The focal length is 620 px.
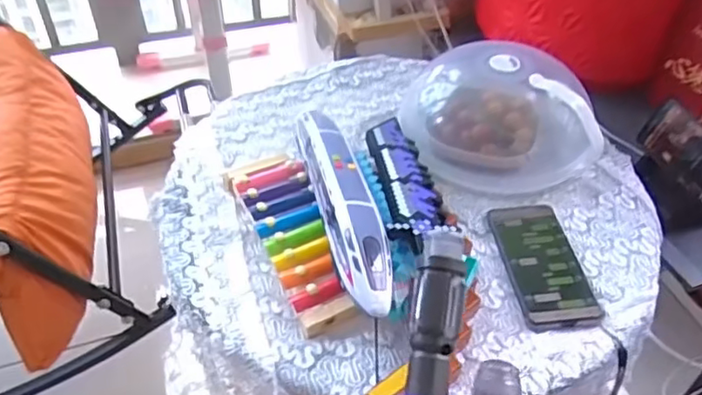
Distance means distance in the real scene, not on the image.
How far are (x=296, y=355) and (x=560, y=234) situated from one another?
297 millimetres

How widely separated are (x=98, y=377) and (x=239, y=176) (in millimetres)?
520

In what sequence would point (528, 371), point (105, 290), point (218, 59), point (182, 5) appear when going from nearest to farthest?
point (528, 371), point (105, 290), point (218, 59), point (182, 5)

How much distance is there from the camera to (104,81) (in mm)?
1487

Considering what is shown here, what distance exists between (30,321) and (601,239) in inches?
29.51

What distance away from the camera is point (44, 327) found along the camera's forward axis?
877 mm

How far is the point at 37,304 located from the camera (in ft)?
2.797

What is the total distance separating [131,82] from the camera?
1.488 metres

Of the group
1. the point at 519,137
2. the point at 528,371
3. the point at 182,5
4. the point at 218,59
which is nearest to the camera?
the point at 528,371

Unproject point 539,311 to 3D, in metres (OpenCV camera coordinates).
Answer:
(0.175, 0.107, 0.574)

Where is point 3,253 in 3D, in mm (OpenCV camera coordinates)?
(-432, 70, 767)

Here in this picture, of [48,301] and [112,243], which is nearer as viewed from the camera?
[48,301]

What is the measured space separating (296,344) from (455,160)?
29.1 centimetres

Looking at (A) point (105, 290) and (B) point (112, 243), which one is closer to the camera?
(A) point (105, 290)

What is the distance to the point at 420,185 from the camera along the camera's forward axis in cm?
64.3

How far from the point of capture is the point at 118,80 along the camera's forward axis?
1492mm

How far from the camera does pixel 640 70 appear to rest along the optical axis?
2.869ft

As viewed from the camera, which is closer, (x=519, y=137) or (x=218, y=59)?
(x=519, y=137)

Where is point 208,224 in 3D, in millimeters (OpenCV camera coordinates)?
(-148, 29, 642)

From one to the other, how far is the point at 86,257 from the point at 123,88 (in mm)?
678

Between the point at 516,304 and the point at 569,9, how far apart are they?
18.26 inches

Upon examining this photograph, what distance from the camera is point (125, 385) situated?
3.360ft

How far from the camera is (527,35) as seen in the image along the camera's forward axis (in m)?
0.897
